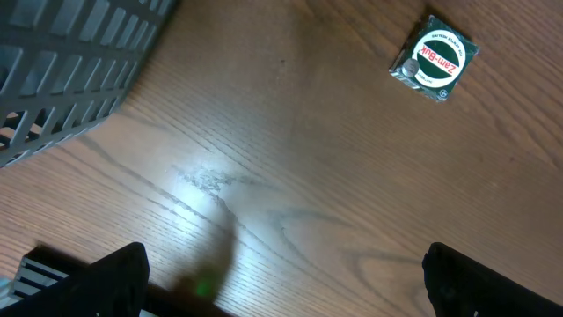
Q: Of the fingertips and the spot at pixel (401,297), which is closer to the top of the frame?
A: the fingertips
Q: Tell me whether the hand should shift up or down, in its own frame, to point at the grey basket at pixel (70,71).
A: up
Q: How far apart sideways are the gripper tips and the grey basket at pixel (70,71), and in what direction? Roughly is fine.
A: 13 cm to the left
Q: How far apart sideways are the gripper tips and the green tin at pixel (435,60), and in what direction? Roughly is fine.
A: 15 cm to the right
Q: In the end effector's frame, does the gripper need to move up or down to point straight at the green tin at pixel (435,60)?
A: up
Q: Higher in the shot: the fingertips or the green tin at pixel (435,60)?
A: the green tin at pixel (435,60)
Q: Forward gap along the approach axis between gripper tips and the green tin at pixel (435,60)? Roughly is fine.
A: ~23 cm
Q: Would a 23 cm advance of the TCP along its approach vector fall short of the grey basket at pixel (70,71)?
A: no
